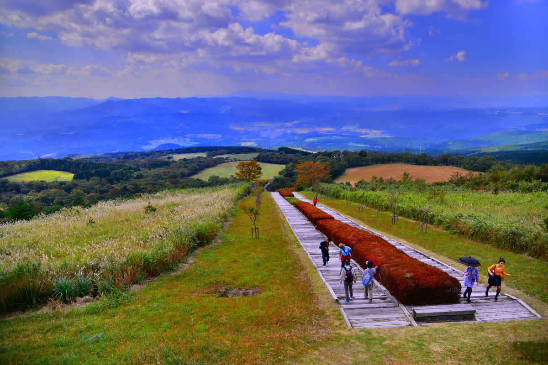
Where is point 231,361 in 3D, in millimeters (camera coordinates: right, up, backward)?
(-949, -4018, -6367)

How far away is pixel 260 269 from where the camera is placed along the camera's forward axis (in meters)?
12.8

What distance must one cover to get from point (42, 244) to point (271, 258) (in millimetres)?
11586

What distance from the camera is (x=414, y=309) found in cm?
809

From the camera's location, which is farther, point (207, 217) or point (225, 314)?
point (207, 217)

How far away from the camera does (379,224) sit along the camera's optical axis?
22953 millimetres

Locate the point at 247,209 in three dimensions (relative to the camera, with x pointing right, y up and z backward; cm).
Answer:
(-202, -206, -2145)

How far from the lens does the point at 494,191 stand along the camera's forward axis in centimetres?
2916

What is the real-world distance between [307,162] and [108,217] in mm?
59334

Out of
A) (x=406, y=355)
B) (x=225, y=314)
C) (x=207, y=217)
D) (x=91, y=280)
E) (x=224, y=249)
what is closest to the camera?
(x=406, y=355)

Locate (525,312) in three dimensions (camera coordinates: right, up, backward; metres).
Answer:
(7.15, -3.69, -8.05)

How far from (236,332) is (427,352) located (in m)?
4.66

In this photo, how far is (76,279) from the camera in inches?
395

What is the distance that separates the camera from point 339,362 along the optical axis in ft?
20.6

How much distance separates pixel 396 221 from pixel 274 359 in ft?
65.4

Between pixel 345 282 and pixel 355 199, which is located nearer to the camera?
pixel 345 282

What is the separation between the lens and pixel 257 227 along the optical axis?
65.3 ft

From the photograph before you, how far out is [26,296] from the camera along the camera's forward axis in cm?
923

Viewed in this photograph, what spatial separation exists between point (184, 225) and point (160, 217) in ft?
12.8

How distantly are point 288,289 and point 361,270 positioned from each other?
11.7 feet

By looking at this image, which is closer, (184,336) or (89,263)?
(184,336)

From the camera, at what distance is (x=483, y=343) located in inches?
262

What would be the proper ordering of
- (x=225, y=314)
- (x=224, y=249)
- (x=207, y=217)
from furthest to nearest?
(x=207, y=217), (x=224, y=249), (x=225, y=314)
